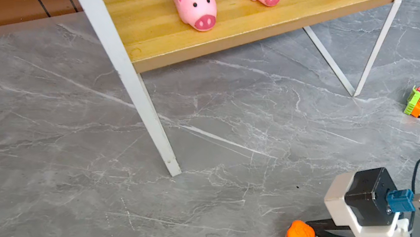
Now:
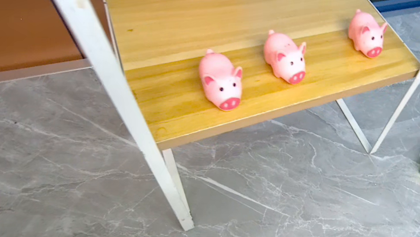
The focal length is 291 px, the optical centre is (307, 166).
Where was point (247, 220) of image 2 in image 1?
[234, 164]
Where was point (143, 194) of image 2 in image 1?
[126, 145]
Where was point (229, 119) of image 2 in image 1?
[206, 39]
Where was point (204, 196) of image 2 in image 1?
[189, 144]
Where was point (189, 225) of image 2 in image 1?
[176, 170]
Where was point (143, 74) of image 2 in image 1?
out of view
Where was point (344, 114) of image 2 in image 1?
[326, 60]
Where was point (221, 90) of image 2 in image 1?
[195, 6]
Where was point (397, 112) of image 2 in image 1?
[378, 45]
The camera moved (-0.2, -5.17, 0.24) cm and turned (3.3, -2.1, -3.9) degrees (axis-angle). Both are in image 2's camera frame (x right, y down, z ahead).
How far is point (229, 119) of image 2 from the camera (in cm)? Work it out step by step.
Same point in image 1: (206, 39)
Lens distortion: small, but non-square pixels can throw off triangulation
Depth ~ 24.6 cm
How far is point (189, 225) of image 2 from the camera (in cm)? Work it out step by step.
Same point in image 1: (176, 170)
Lens distortion: small, but non-square pixels can throw off triangulation
Depth ~ 34.4 cm
